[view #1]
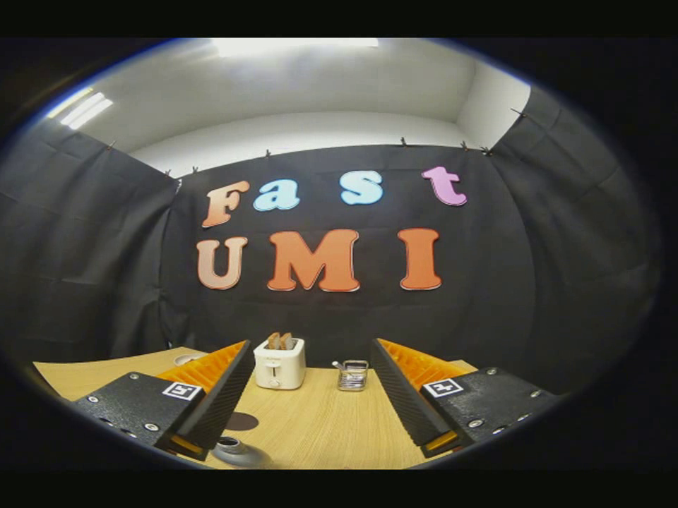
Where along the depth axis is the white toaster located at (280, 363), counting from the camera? Approximately 514 millimetres.
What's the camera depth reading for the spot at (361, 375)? Approximately 557 millimetres.
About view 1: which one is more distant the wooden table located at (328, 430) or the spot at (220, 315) The spot at (220, 315).
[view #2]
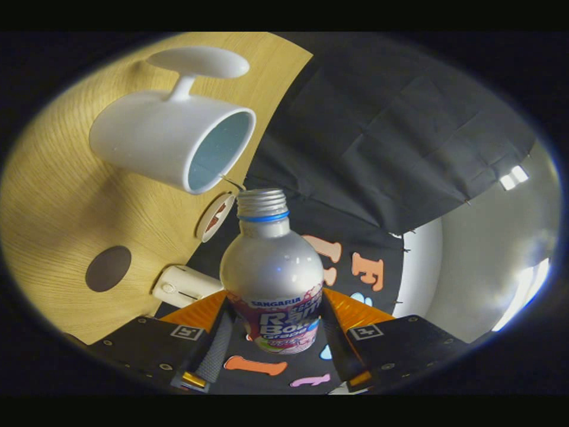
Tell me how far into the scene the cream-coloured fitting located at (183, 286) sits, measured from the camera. Approximately 412 millimetres.
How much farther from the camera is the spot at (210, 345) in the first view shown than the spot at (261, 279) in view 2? 775 millimetres.
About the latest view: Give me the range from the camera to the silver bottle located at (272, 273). Approximately 92 millimetres.
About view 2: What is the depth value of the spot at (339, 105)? Approximately 614 millimetres.
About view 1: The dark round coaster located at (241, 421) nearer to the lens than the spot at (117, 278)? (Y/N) Y.
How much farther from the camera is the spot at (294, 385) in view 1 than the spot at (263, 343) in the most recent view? 411 millimetres.
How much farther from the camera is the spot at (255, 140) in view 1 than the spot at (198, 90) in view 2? 1495 millimetres.
